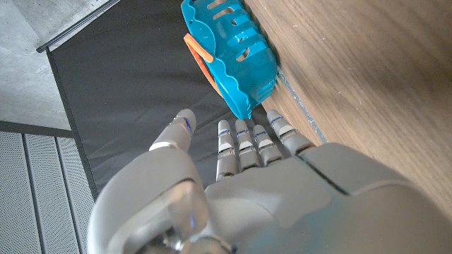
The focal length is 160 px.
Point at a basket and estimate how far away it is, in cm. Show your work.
Location: (233, 60)
Edges: (205, 66), (260, 31)
Apparent size = sqrt((260 - 205)^2 + (66 - 31)^2) = 65 px
True size: about 10.4 cm
Distance = focal length * true size / apparent size = 160 * 10.4 / 65 = 25.6 cm
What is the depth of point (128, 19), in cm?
74.6
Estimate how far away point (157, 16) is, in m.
0.71
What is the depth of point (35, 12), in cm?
76.6
